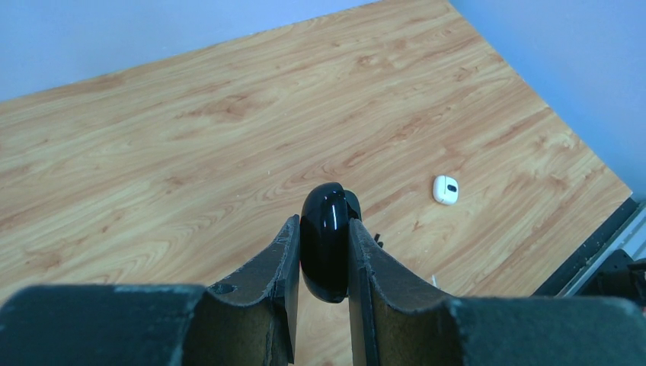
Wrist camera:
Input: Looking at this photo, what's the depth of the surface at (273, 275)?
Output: Roughly 8.6 cm.
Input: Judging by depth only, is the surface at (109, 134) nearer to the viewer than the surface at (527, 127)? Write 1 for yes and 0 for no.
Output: 1
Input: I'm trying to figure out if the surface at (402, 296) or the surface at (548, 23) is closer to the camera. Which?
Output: The surface at (402, 296) sits closer.
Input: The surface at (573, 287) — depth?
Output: That's 58.5 cm.
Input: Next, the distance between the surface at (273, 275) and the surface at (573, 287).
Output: Best guess: 69.3 cm.
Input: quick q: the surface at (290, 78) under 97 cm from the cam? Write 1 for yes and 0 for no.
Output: 1
